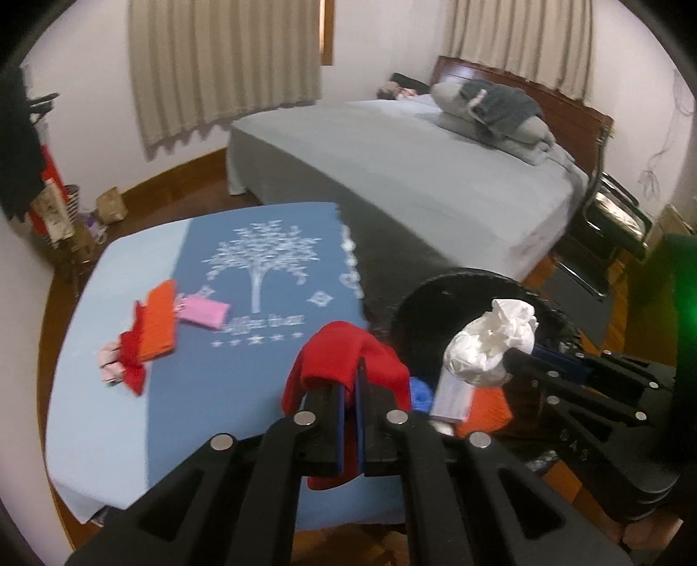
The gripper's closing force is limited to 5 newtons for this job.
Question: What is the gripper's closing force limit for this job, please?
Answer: 5 newtons

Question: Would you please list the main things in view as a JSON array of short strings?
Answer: ["bed", "curtains", "pillows", "chair", "table with a blue and pale cloth", "red cloth", "orange item", "pink item", "crumpled white item", "black round container", "black robot grippers"]

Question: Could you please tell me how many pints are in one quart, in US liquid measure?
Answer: 2 pints

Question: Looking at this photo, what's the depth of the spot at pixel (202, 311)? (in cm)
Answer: 33.7 cm

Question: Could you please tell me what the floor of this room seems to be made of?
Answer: The floor seems to be made of brown wood.

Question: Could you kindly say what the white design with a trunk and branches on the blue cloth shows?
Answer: A tree

